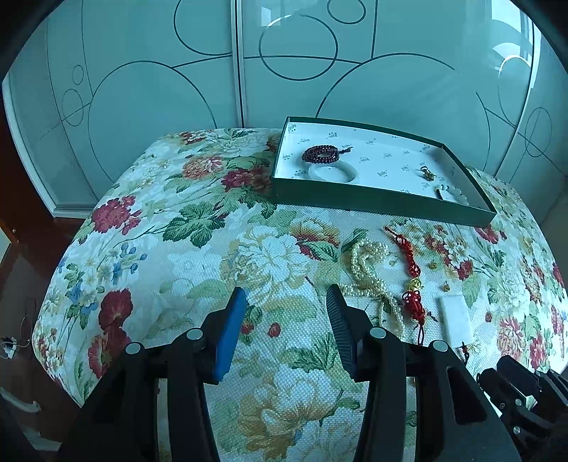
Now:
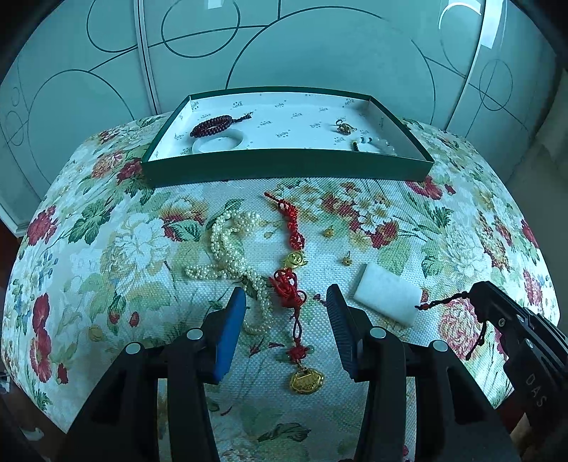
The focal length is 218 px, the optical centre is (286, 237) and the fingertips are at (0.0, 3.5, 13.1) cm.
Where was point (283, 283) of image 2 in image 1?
[413, 302]
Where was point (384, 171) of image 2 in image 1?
[462, 219]
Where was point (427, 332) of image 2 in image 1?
[491, 344]
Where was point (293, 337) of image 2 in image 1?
[416, 343]
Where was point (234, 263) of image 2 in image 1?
[380, 284]
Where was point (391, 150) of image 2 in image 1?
[464, 199]
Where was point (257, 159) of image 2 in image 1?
[376, 196]
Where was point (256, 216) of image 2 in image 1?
[386, 247]
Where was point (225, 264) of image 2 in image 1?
[370, 285]
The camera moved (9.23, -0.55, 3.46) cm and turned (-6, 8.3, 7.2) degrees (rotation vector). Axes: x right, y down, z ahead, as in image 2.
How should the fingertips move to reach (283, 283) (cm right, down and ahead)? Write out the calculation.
Same point in image 1: (413, 302)
Lens distortion: too large to triangulate
Depth: about 14.1 cm
Right of the camera = (x - centre x) * depth / focal length = (283 - 286) * 14.1 / 218 = -0.2 cm
Down from the camera = (y - centre y) * depth / focal length = (283 - 237) * 14.1 / 218 = 3.0 cm
From the fingertips = (right, down, depth) - fingertips = (-0.2, 3.0, 14.1) - (0.0, 3.5, 13.1) = (-0.2, -0.5, 1.0) cm
Between the fingers? maybe
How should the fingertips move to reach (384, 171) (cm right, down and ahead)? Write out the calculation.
Same point in image 1: (462, 219)
Lens distortion: too large to triangulate
Depth: about 22.0 cm
Right of the camera: about 11.0 cm
Down from the camera: about -7.4 cm
From the fingertips = (right, down, depth) - fingertips = (11.0, -7.4, 22.0) - (0.0, 3.5, 13.1) = (11.0, -10.9, 8.9) cm
Between the fingers? no
